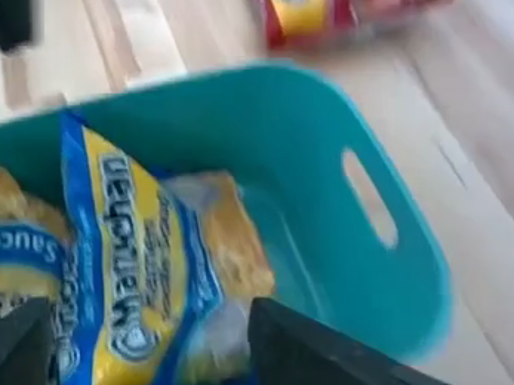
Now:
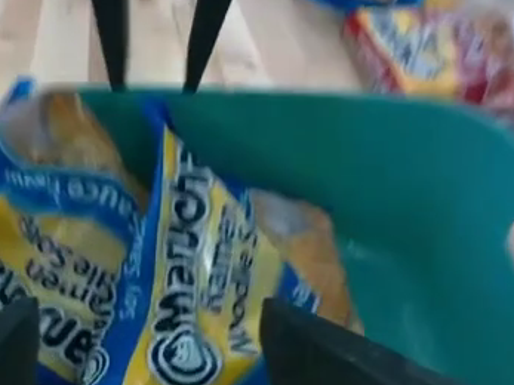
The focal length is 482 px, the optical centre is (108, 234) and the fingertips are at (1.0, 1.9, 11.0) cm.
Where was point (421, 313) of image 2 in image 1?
[304, 235]
